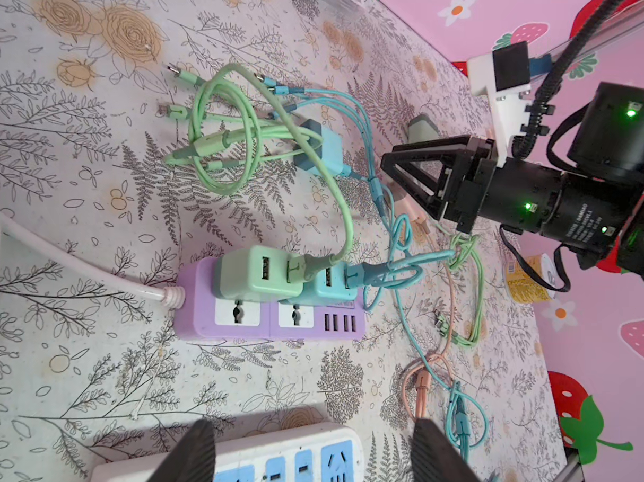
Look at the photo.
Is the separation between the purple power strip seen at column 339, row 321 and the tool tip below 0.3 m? Yes
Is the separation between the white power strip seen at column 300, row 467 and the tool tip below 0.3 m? Yes
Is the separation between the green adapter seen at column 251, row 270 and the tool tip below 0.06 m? No
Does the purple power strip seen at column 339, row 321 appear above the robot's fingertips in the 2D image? Yes
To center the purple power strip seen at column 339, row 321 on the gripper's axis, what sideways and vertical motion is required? Right 0.023 m, down 0.108 m
